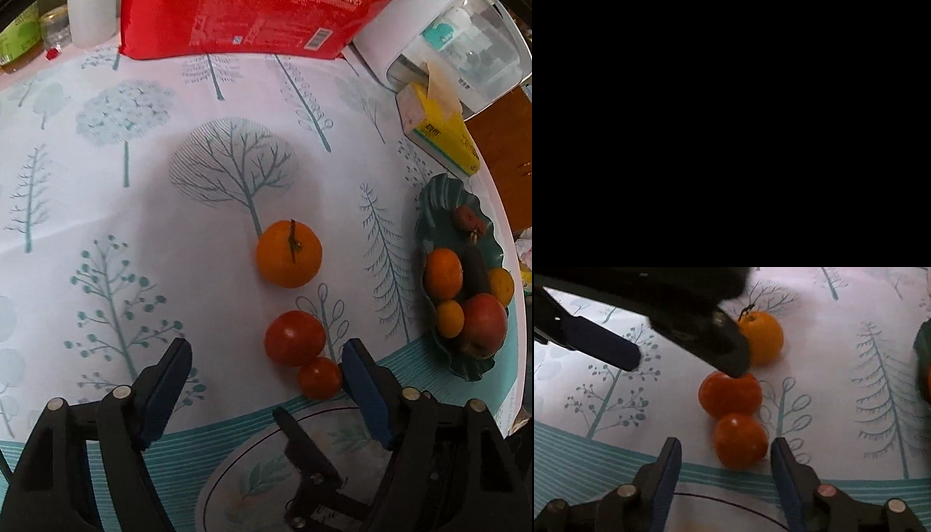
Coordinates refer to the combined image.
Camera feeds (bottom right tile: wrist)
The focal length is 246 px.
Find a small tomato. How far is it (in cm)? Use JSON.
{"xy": [741, 439], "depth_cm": 11.5}
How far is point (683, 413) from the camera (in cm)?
15.7
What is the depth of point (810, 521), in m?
0.065
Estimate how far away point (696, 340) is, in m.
0.076
